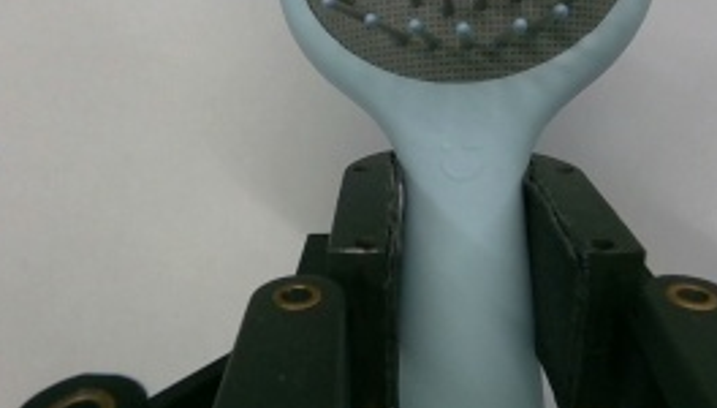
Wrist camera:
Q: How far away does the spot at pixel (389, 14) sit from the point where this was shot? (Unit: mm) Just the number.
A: 88
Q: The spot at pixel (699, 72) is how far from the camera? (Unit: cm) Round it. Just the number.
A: 17
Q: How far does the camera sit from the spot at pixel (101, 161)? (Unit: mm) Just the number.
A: 173
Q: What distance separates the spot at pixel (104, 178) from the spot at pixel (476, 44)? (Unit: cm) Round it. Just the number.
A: 12
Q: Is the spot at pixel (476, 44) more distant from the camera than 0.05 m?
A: yes
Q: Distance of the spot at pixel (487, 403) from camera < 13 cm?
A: yes
